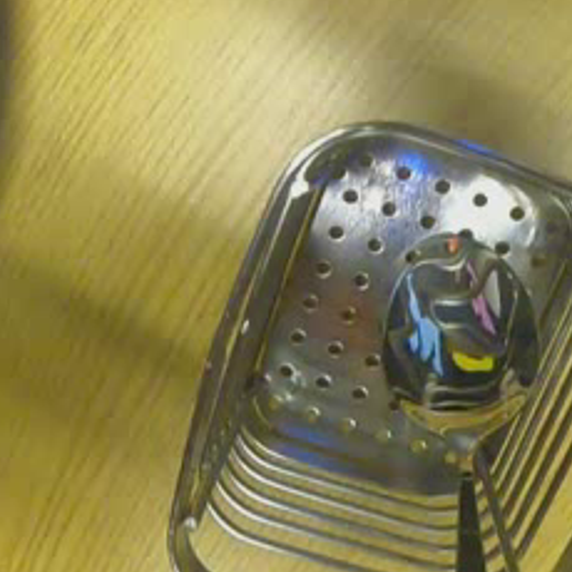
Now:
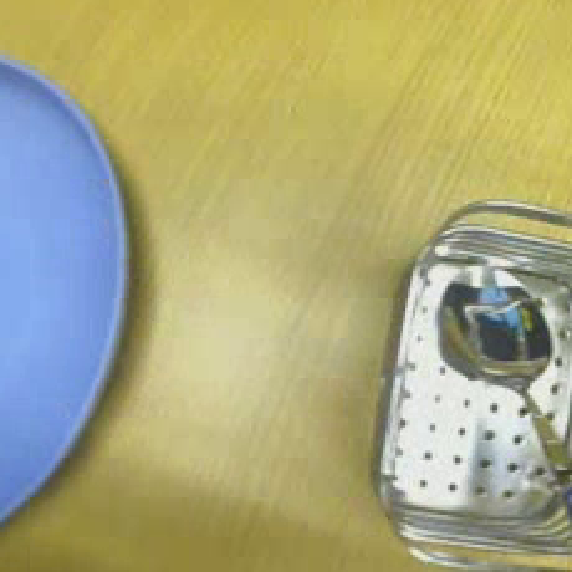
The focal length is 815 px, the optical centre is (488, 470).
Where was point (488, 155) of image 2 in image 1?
[504, 2]
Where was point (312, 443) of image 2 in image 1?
[185, 345]
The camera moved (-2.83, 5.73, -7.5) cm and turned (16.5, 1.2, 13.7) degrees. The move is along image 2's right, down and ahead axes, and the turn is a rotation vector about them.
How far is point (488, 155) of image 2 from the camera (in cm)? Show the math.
Match in image 1: (504, 2)
Lens distortion: too large to triangulate
Estimated depth ~ 29.9 cm
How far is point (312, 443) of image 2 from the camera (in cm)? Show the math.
Match in image 1: (185, 345)
Lens distortion: too large to triangulate
Estimated depth ~ 30.1 cm
